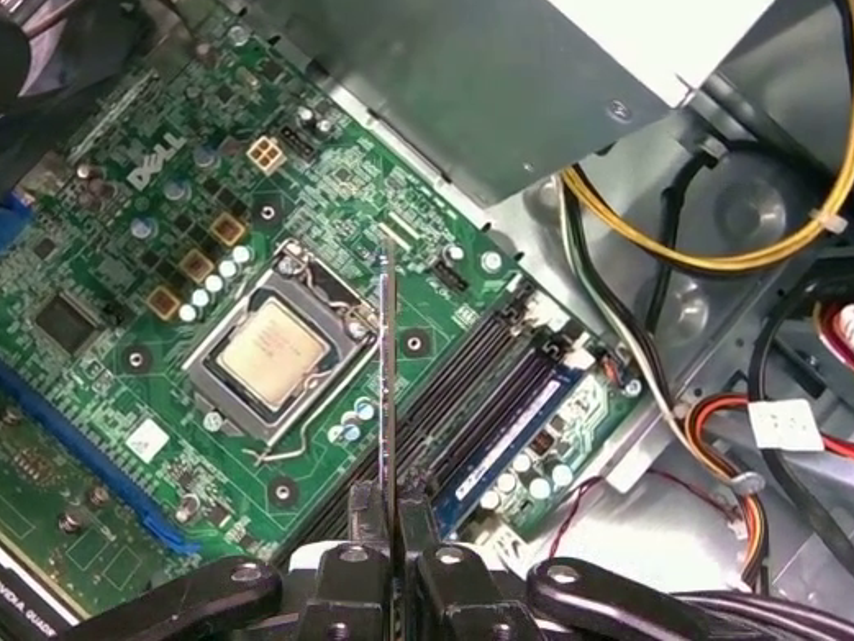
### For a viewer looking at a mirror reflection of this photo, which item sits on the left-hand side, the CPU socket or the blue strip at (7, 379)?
The CPU socket

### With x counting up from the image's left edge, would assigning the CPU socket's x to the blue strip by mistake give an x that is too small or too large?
Too large

